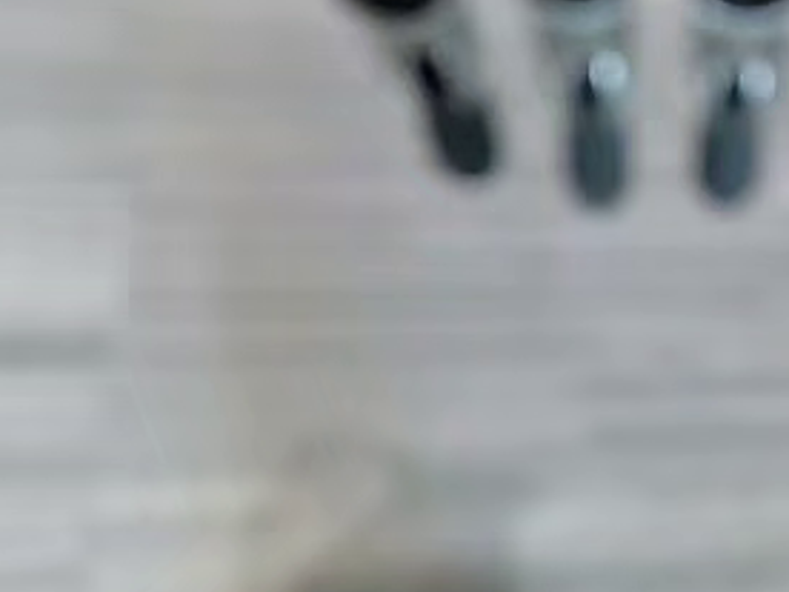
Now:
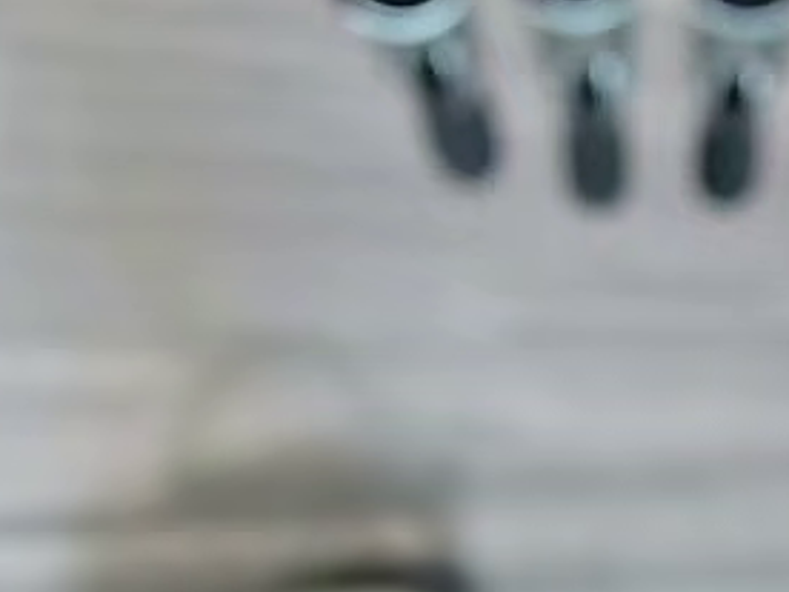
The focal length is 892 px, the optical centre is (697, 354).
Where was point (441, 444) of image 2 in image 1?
[523, 548]
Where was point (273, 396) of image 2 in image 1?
[365, 511]
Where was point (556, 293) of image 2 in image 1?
[623, 393]
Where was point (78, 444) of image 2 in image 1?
[190, 569]
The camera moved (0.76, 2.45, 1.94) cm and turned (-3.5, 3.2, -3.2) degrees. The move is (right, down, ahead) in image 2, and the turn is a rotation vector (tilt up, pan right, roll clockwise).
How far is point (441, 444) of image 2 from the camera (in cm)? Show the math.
Same point in image 1: (523, 548)
Lens distortion: small
Without the rotation = (523, 548) rotated by (3.5, -3.2, 3.2) degrees = (464, 482)
Parallax in y = 482 - 444 = 38 px
Pixels from centre = 482 - 354 = 128 px
Depth = (focal length * move down - pixels from centre * move ahead) / parallax = (892 * 2.45 - 128 * 1.94) / 38 = (2185.4 - 248.32) / 38 = 1937.08 / 38 = 51.0 cm
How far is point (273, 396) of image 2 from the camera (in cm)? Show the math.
Same point in image 1: (365, 511)
Lens distortion: small
Without the rotation = (365, 511) rotated by (3.5, -3.2, 3.2) degrees = (303, 438)
Parallax in y = 438 - 396 = 42 px
Pixels from centre = 438 - 354 = 84 px
Depth = (focal length * move down - pixels from centre * move ahead) / parallax = (892 * 2.45 - 84 * 1.94) / 42 = (2185.4 - 162.96) / 42 = 2022.44 / 42 = 48.2 cm
